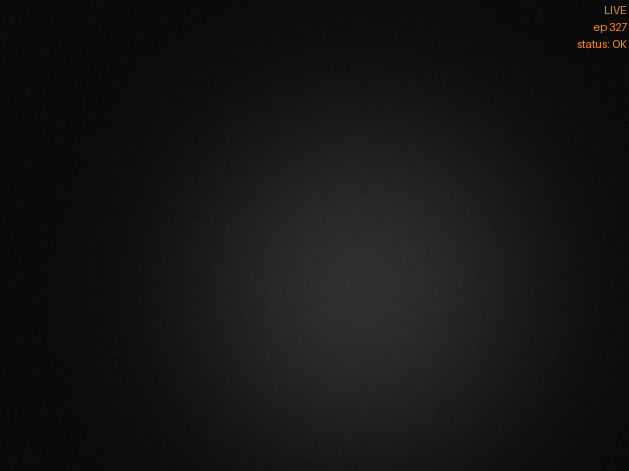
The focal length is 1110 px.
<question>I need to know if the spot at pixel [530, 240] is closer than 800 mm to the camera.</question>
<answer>yep</answer>
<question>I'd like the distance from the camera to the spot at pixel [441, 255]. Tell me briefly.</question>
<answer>It's 459 mm away.</answer>
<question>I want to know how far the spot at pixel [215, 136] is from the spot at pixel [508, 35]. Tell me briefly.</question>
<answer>I get 155 mm.</answer>
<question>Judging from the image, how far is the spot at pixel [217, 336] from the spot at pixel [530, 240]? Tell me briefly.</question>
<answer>The distance is about 136 mm.</answer>
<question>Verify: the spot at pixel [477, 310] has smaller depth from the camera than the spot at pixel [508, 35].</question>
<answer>yep</answer>
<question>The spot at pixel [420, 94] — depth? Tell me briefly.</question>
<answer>That's 518 mm.</answer>
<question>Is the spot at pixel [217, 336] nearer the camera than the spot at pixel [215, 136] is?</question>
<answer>yep</answer>
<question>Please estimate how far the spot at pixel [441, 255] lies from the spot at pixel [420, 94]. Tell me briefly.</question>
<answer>Around 95 mm.</answer>
